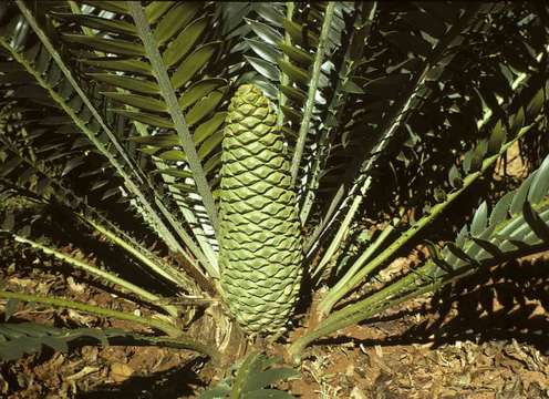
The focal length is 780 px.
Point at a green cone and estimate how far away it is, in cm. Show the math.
Location: (257, 217)
Endpoints: (250, 84), (266, 333)
Apparent size = √((266 − 250)² + (333 − 84)²) = 250 px
Actual size ≈ 40.0 cm
Depth = focal length × actual size / apparent size = 780 × 40.0 / 250 = 124.8 cm
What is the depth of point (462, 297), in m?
1.602
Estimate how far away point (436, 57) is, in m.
1.121
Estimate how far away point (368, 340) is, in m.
1.582
